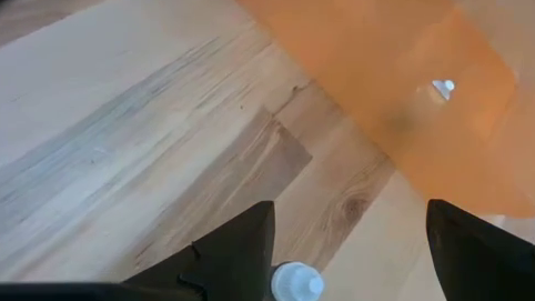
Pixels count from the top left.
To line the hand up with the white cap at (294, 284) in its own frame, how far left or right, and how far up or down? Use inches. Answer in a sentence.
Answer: It's 0.8 inches to the left and 1.5 inches down.
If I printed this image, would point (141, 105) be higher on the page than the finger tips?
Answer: Yes.
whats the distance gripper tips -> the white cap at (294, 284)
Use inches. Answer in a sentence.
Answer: It's 1.8 inches.
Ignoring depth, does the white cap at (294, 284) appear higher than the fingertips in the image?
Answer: No.
